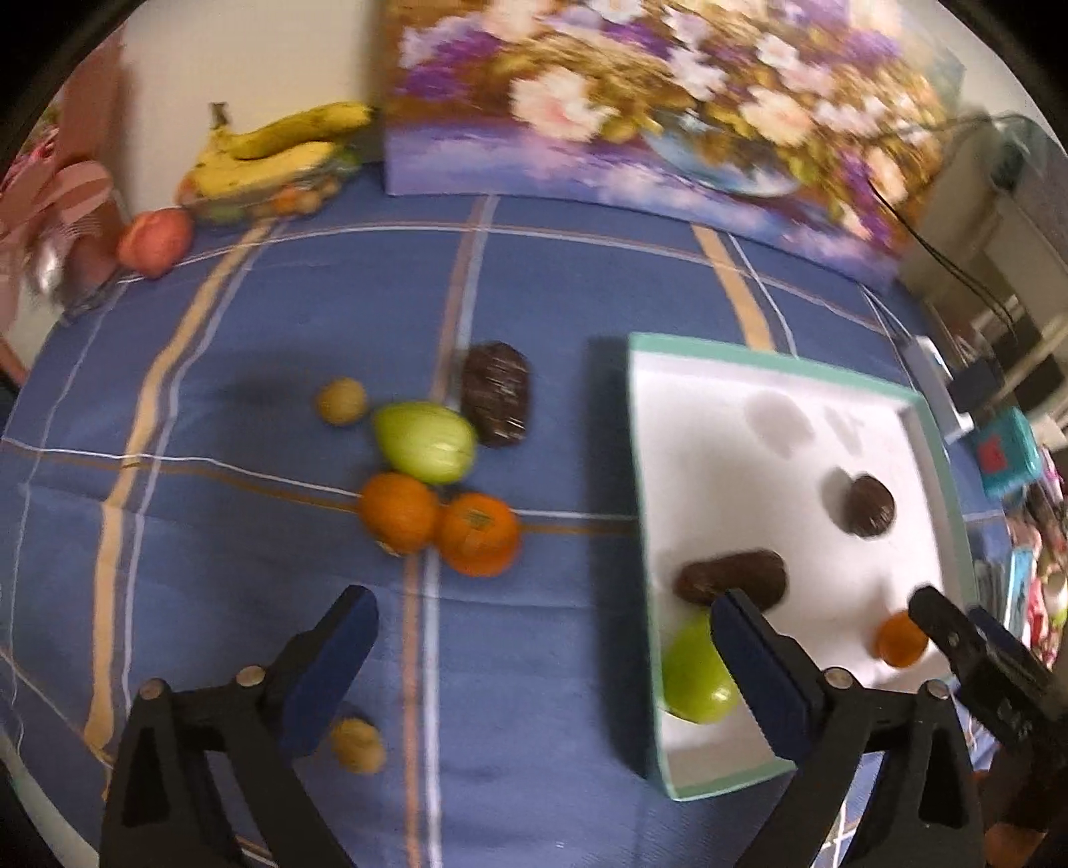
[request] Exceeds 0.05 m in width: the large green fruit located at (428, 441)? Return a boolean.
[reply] False
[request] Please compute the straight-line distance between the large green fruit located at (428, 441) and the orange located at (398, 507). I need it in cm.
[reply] 3.1 cm.
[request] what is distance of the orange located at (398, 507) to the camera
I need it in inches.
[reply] 6.3 in.
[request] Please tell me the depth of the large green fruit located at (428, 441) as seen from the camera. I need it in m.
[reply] 0.172 m.
